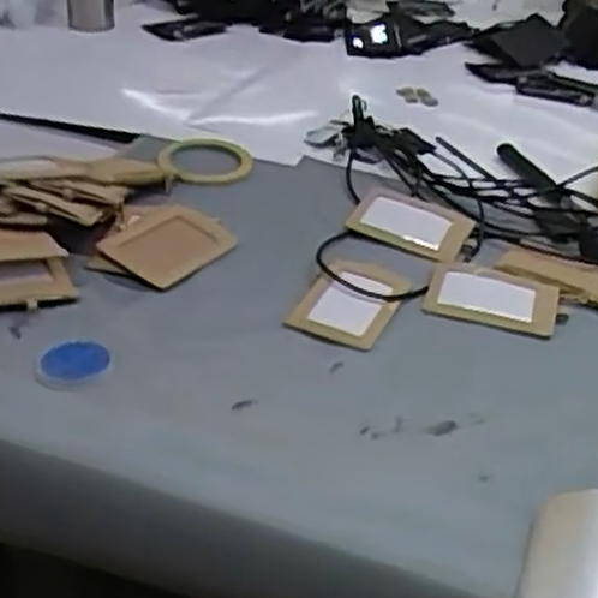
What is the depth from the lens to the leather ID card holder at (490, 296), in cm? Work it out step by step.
Edges: (428, 285), (557, 313)
Actual size across the view ≈ 11.3 cm
Apparent size = √((557 - 428)² + (313 - 285)²) = 132 px
Focal length ≈ 920 px
Distance from the camera = focal length × actual size / apparent size = 920 × 11.3 / 132 = 78.8 cm
